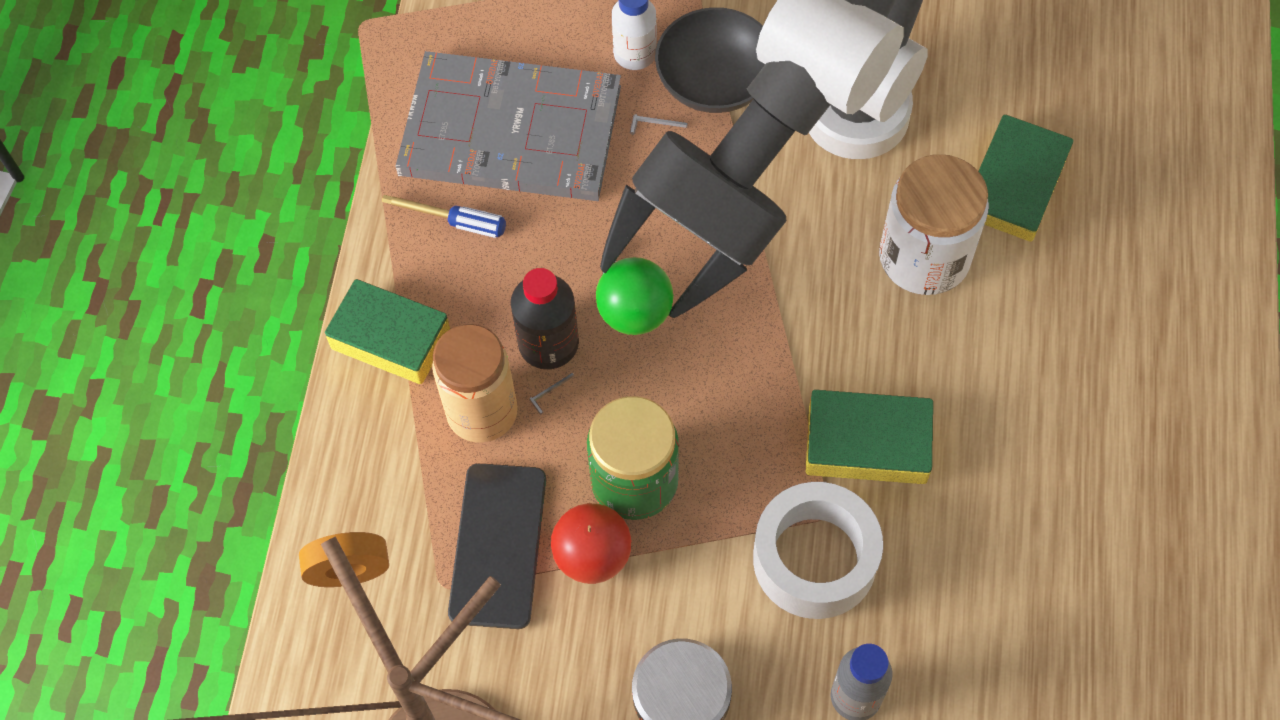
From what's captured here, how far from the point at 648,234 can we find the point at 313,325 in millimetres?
1053

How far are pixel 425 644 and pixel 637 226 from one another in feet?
1.357

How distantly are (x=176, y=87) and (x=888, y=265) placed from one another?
156.8 centimetres

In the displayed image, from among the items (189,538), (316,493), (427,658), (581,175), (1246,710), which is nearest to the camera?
(427,658)

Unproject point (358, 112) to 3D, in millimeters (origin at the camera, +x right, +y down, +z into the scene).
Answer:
(-457, -402, 2749)

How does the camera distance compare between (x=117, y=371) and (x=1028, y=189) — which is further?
(x=117, y=371)

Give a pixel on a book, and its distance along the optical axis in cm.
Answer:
(510, 126), 169.8 cm

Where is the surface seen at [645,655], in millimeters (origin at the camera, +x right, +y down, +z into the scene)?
(5, 253, 1451)

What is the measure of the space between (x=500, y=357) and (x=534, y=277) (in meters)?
0.085

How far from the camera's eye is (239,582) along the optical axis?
7.903 feet

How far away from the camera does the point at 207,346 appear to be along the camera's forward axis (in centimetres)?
257.1

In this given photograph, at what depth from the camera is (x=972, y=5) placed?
1779mm

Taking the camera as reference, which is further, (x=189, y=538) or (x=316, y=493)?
(x=189, y=538)

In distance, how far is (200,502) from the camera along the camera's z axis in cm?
246.2

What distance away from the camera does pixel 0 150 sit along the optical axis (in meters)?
2.619

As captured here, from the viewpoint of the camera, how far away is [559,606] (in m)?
1.504

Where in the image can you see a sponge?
(1022, 175)

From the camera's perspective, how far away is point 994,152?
5.478 ft

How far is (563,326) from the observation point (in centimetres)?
153.6
